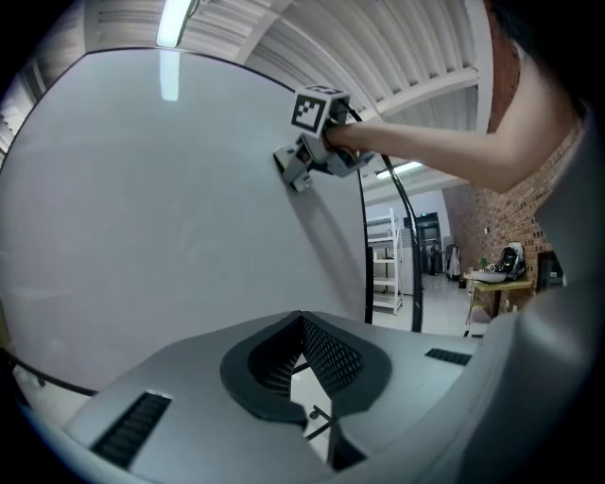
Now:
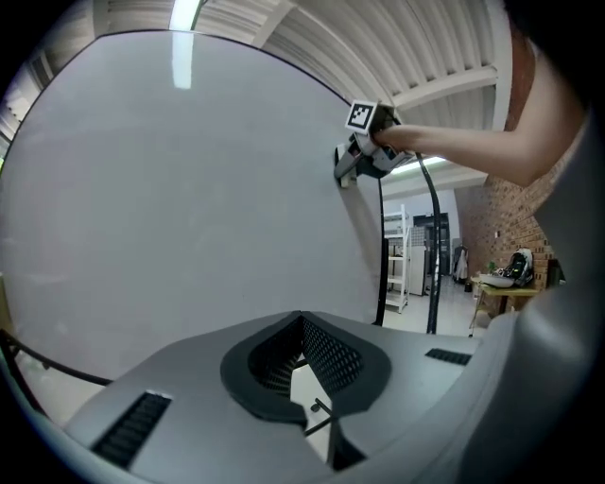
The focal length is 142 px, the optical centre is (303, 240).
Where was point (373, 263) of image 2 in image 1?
[358, 267]
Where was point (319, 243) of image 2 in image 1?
[300, 252]
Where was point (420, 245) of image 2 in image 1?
[409, 246]
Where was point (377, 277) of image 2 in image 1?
[363, 280]
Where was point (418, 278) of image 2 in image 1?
[410, 278]
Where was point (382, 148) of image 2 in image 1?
moved
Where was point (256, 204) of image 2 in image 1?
[236, 218]
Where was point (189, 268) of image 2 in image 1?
[175, 281]
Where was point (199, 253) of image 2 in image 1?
[184, 267]
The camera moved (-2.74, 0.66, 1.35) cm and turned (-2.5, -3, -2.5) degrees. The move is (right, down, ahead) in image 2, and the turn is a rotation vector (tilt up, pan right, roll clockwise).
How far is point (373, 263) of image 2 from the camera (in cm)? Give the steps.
Same point in image 1: (358, 267)
Lens distortion: small
Corrected for the turn = (358, 267) rotated by (2.5, 3, 2.5) degrees = (365, 264)
Shift in x = 365 − 373 = -8 px, too small to triangulate
Depth ≈ 45.2 cm
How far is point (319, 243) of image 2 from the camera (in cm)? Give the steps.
Same point in image 1: (300, 252)
Lens distortion: small
Corrected for the turn = (300, 252) rotated by (2.5, 3, 2.5) degrees = (307, 246)
Shift in x = 307 − 319 = -12 px
Pixels from centre = 307 − 303 = 4 px
Depth = (focal length × move right − pixels from centre × move ahead) / shift = (142 × (-2.74) − 4 × 1.35) / (-12) = (-389.08 − 5.4) / (-12) = -394.48 / (-12) = 32.9 cm
